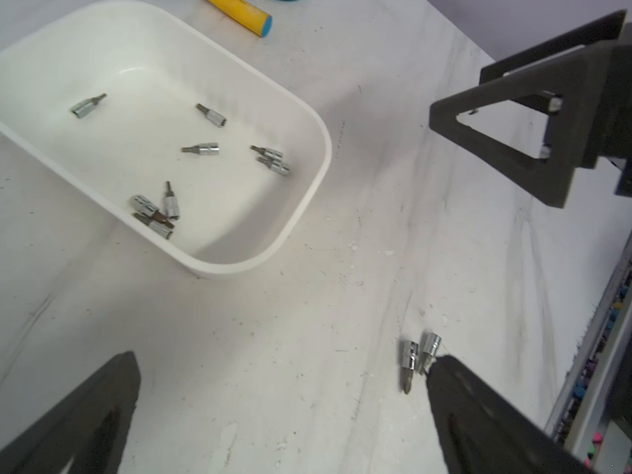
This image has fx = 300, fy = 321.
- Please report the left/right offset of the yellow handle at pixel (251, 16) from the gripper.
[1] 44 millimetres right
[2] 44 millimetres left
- 2
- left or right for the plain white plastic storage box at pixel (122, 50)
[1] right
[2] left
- 2
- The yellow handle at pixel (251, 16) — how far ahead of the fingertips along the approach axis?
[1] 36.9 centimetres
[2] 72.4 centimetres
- 1
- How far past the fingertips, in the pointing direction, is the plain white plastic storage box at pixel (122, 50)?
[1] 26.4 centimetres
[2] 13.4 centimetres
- 1
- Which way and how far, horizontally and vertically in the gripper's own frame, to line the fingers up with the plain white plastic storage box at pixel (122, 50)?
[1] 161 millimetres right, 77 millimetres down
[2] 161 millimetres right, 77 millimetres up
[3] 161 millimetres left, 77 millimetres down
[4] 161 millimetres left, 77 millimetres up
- 4
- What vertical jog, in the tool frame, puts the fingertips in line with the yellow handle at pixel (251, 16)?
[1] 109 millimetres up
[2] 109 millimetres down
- 1
